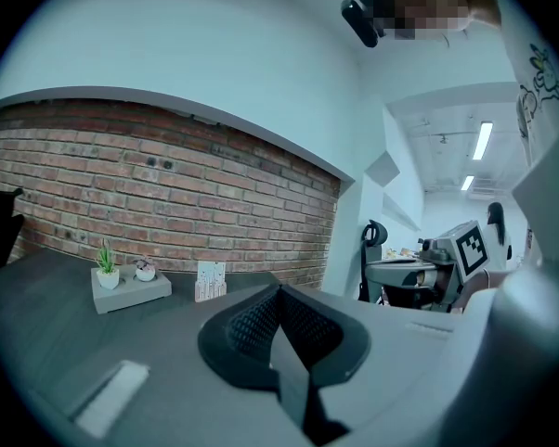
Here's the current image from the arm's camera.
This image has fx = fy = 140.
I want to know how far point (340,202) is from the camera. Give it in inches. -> About 38.9 in.
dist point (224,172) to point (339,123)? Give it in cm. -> ~77.3 cm
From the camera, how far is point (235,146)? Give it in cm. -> Roughly 57.5 cm.
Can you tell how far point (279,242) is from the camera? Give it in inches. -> Point (279,242) sits about 30.5 in away.
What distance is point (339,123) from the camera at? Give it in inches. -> 29.3 in from the camera.
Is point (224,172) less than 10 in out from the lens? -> No
